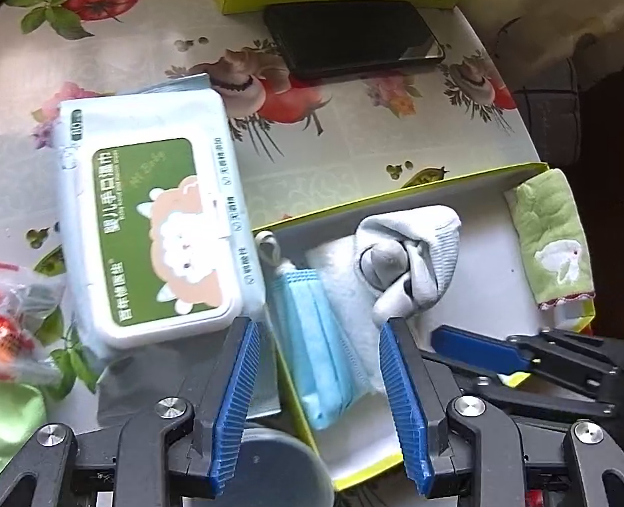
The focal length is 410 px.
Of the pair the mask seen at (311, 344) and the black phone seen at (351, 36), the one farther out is the black phone.
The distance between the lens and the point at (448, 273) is 22.1 centimeters.
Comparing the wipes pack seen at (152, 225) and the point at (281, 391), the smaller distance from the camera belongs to the wipes pack seen at (152, 225).
